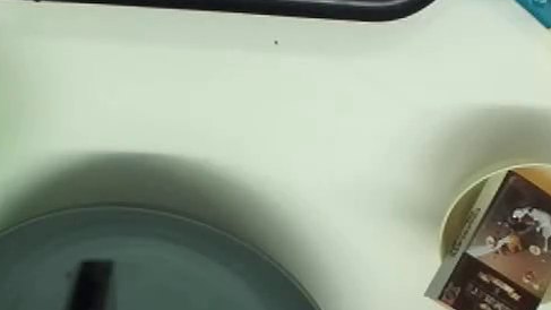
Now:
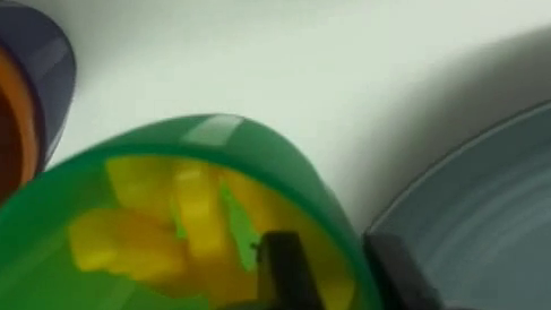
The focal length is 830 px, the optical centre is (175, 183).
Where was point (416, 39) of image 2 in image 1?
[43, 137]
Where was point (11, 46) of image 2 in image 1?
out of view
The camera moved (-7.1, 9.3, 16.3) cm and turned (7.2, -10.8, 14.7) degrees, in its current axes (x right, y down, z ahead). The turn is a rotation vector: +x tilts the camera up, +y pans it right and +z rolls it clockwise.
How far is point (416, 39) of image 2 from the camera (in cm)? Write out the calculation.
Same point in image 1: (43, 137)
Lens distortion: small
Corrected for the turn = (43, 137) rotated by (-7.2, 10.8, -14.7) degrees = (205, 255)
Parallax in y = 255 - 39 = 216 px
Pixels from centre = 255 - 183 = 72 px
Depth = (focal length * move down - pixels from centre * move ahead) / parallax = (830 * 9.3 - 72 * 16.3) / 216 = (7719 - 1173.6) / 216 = 6545.4 / 216 = 30.3 cm
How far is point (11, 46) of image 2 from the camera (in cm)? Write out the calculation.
Same point in image 1: out of view, so can't triangulate
Depth ~ 25.0 cm
